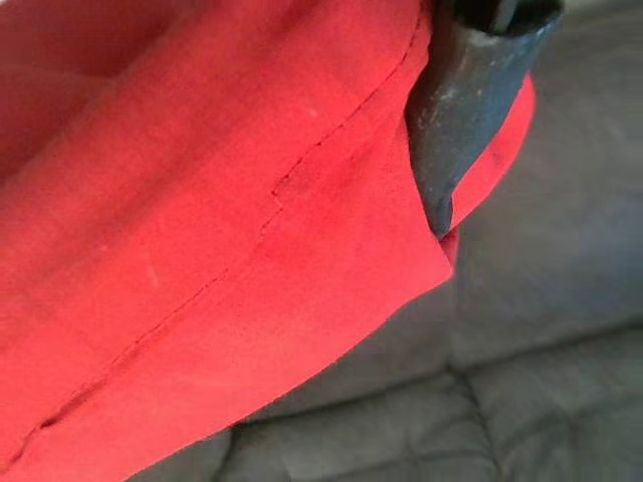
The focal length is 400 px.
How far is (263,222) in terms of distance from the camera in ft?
0.198

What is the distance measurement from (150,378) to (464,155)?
0.216ft

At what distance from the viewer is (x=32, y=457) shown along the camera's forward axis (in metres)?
0.071

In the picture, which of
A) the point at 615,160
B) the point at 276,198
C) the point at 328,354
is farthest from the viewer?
the point at 615,160

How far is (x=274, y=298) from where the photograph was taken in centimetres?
6.6

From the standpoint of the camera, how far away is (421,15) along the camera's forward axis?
54 millimetres

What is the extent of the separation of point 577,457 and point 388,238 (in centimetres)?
84.2

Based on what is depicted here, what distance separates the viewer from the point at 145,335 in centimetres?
6.6

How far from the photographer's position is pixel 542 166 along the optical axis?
1.566 feet

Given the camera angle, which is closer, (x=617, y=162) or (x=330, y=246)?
(x=330, y=246)

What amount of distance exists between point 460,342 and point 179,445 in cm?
71.0

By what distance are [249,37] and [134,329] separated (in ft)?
0.159

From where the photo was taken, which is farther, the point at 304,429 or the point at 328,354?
the point at 304,429

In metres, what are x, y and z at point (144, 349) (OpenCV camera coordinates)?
(-0.030, 0.018, 0.067)

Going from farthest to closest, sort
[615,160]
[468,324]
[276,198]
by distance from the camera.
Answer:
1. [468,324]
2. [615,160]
3. [276,198]

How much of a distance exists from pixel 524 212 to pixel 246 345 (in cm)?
52.1

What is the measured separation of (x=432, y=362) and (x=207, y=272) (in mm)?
766

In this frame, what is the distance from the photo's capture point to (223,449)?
786 mm

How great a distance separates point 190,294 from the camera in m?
0.063

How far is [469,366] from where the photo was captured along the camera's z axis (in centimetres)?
80.1

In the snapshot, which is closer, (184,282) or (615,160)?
(184,282)

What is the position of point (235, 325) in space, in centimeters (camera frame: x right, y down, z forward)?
(-1.5, 1.4, 6.6)

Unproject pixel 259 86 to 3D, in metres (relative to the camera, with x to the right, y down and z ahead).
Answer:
(-0.009, -0.022, 0.055)
